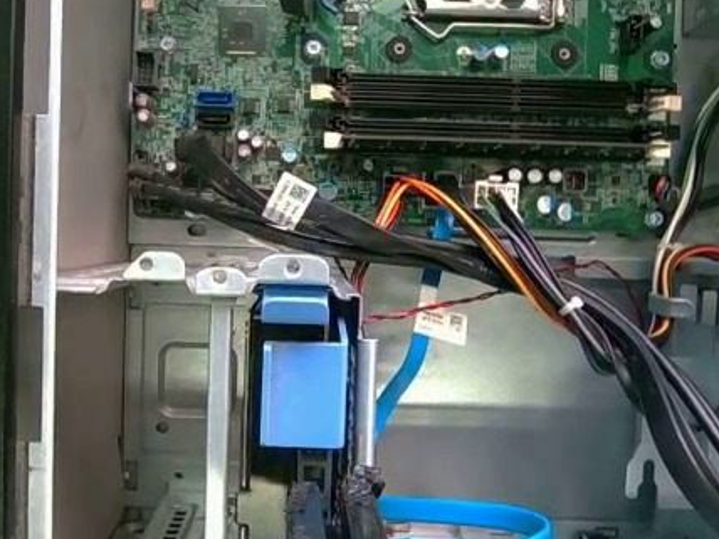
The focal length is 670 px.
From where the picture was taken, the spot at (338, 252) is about 24.6 cm away.
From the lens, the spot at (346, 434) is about 17.2 cm away.
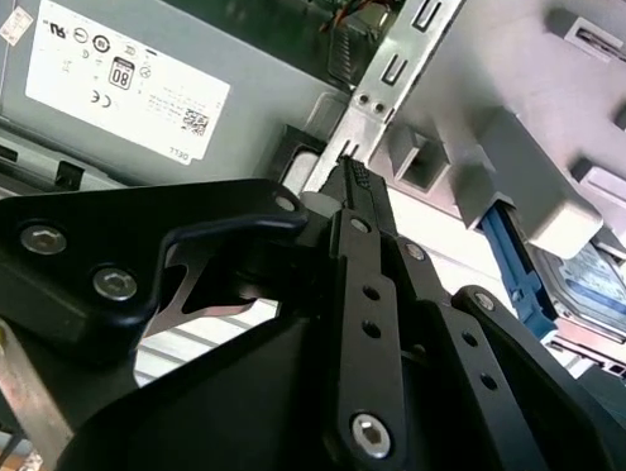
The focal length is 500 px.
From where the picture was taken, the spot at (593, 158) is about 36.8 cm away.
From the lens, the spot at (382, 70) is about 18.4 cm away.
